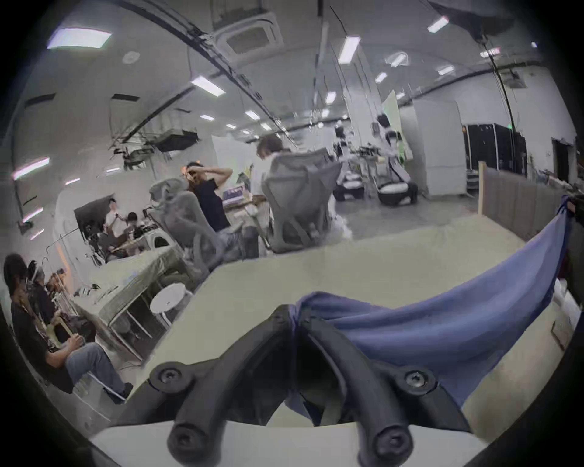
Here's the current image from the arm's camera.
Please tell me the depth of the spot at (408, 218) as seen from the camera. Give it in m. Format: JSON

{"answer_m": 2.07}

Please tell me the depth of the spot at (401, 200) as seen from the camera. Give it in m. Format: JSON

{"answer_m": 2.47}

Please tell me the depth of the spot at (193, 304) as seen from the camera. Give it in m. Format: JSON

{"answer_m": 0.78}

